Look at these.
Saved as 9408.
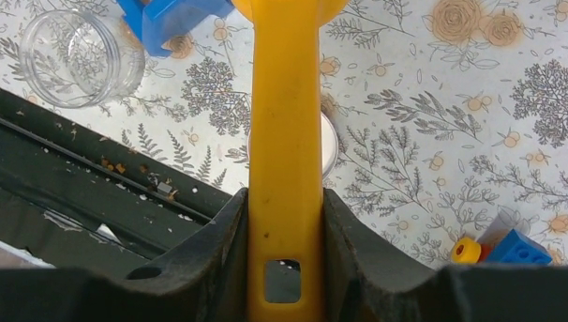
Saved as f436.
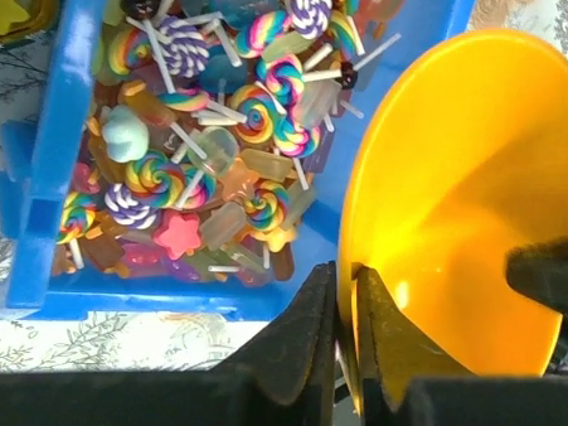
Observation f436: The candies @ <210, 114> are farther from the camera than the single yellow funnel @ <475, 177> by 10 cm.
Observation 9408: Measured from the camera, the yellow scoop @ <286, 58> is 12 cm away.
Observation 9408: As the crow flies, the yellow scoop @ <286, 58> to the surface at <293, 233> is 5 cm.
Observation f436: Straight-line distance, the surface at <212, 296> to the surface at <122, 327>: 8 cm.
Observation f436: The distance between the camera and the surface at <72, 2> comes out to 16 cm.
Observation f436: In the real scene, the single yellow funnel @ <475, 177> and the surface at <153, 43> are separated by 14 cm, point to point.
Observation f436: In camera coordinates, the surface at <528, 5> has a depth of 39 cm.
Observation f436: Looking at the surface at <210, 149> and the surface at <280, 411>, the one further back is the surface at <210, 149>.
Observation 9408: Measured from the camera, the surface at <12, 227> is 44 cm away.
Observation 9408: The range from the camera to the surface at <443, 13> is 35 cm.
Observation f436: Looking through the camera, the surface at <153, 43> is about 22 cm away.
